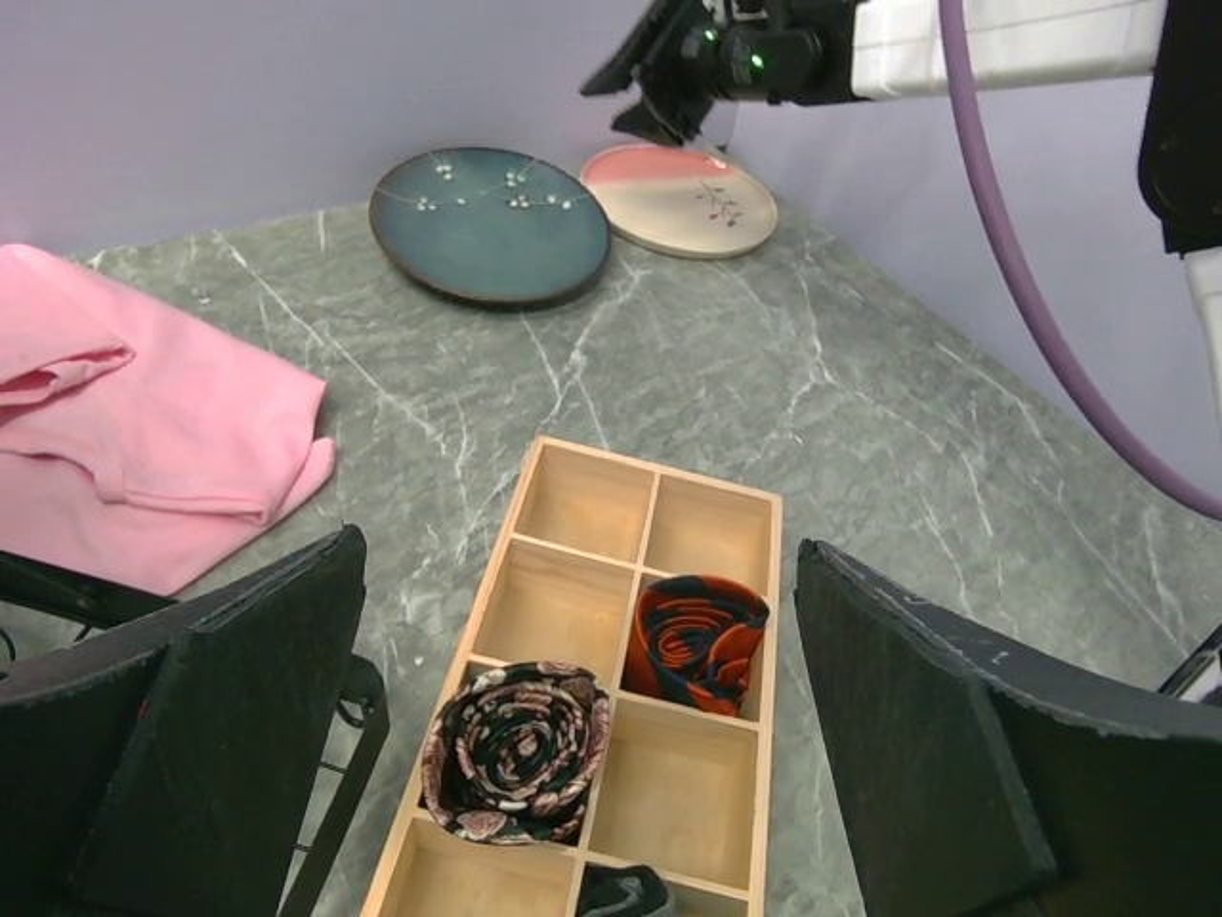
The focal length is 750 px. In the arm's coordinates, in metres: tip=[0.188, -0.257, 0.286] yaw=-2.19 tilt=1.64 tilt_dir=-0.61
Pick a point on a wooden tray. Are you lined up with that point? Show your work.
Wooden tray: pixel (600, 524)
Going straight down, the gripper lands at: (497, 848)
Error right in the picture: about 0.048 m
Error up in the picture: about 0.218 m
Picture right, in the arm's axes = (cos(yaw), sin(yaw)) = (cos(-2.19), sin(-2.19)) = (-0.580, -0.814)
Picture up, in the arm's axes = (-sin(yaw), cos(yaw)) = (0.814, -0.580)
Move = error right * picture right + error up * picture up = 0.048 * (-0.580, -0.814) + 0.218 * (0.814, -0.580) = (0.150, -0.166) m
New position = tip + move = (0.188, -0.257) + (0.150, -0.166) = (0.338, -0.423) m
Length of the move = sqrt(0.150^2 + (-0.166)^2) = 0.224 m
Lined up (within 0.02 m)? 0.224 >= 0.02, so no
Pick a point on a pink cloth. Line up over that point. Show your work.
Pink cloth: pixel (159, 440)
Going straight down, the gripper lands at: (497, 848)
Error right in the picture: about -0.230 m
Error up in the picture: about 0.231 m
Picture right, in the arm's axes = (cos(yaw), sin(yaw)) = (cos(-2.19), sin(-2.19)) = (-0.580, -0.814)
Picture up, in the arm's axes = (-sin(yaw), cos(yaw)) = (0.814, -0.580)
Move = error right * picture right + error up * picture up = -0.230 * (-0.580, -0.814) + 0.231 * (0.814, -0.580) = (0.321, 0.053) m
New position = tip + move = (0.188, -0.257) + (0.321, 0.053) = (0.509, -0.204) m
Length of the move = sqrt(0.321^2 + 0.053^2) = 0.325 m
Lined up to begin with (within 0.02 m)? 0.325 >= 0.02, so no
